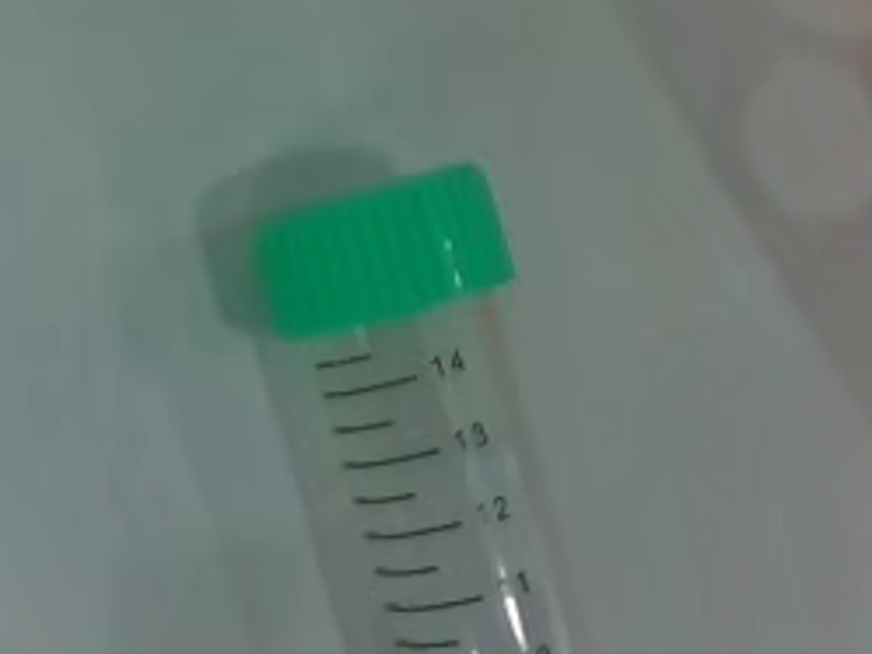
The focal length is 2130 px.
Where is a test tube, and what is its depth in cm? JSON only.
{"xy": [386, 361], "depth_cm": 18.1}
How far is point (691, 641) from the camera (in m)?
0.20
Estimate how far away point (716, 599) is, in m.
0.20
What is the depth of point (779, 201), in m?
0.21
